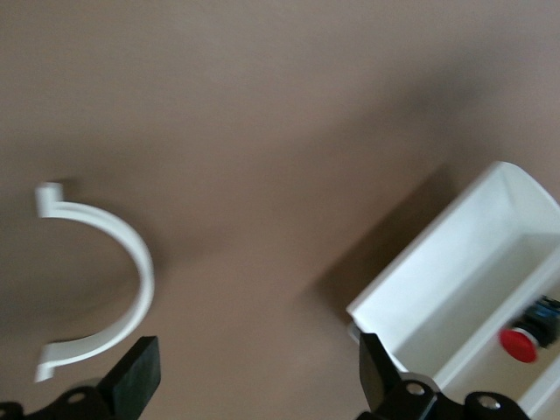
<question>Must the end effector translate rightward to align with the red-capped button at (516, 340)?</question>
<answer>Yes</answer>
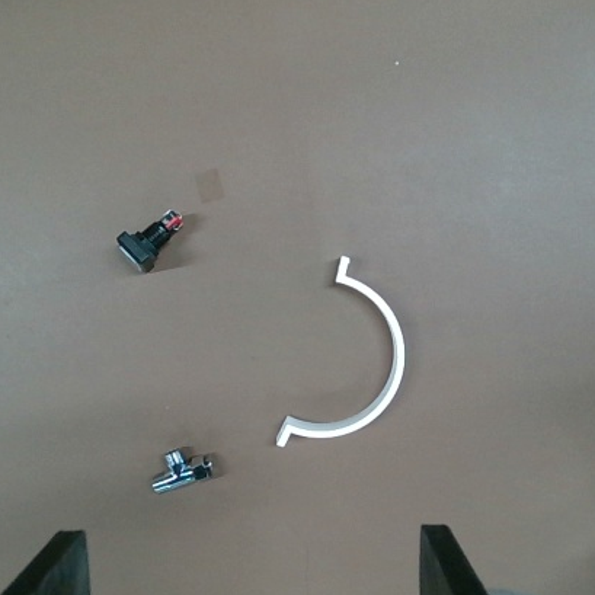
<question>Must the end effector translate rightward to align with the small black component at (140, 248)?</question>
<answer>No</answer>
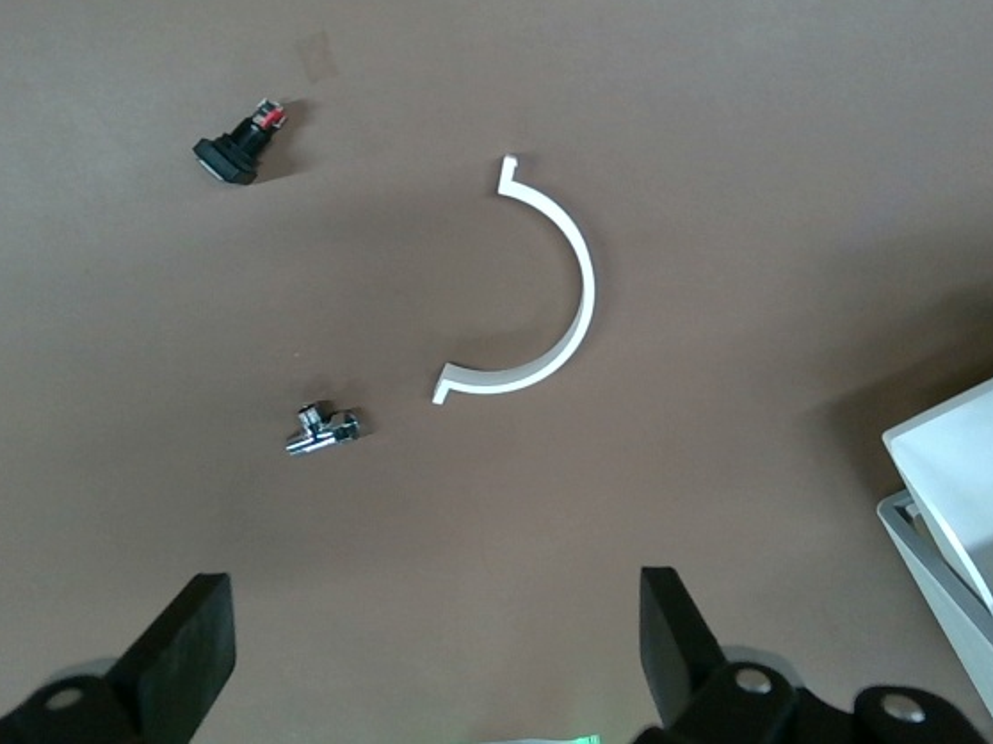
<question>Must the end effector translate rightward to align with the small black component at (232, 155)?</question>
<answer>No</answer>
